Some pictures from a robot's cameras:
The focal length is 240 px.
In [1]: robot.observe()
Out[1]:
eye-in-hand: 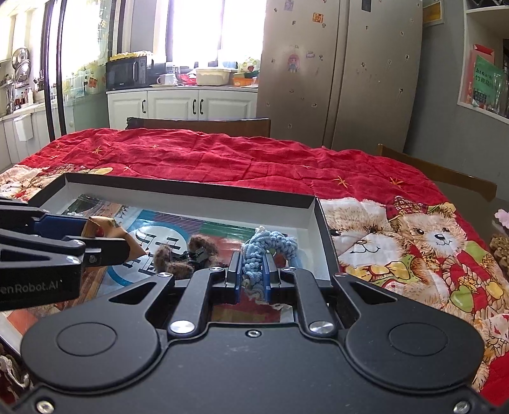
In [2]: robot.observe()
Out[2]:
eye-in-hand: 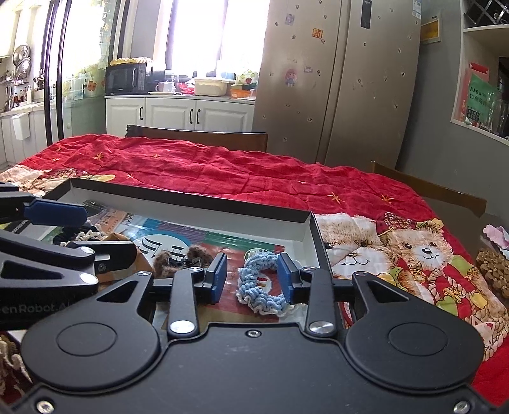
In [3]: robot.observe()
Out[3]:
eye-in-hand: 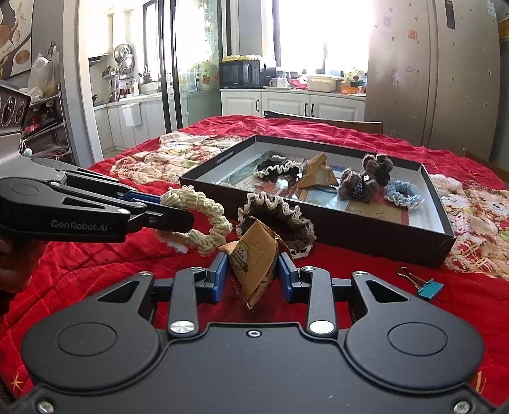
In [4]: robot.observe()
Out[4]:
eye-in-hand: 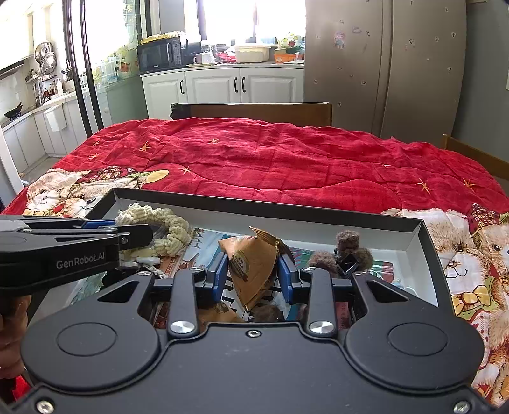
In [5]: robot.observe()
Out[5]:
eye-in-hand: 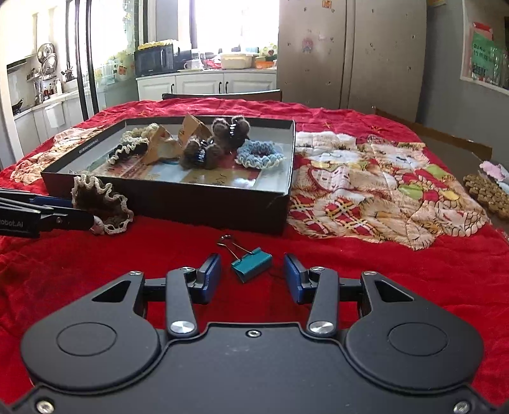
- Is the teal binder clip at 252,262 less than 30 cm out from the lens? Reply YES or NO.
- YES
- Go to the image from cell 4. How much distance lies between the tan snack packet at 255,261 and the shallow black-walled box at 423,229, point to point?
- 16 cm
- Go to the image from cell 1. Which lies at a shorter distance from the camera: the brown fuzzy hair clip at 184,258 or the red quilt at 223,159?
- The brown fuzzy hair clip
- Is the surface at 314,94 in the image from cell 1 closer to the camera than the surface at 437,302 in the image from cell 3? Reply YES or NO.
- NO
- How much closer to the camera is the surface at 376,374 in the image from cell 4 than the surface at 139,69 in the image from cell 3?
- 313 cm
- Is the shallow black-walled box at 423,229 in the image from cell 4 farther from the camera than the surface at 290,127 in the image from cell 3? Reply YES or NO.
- NO
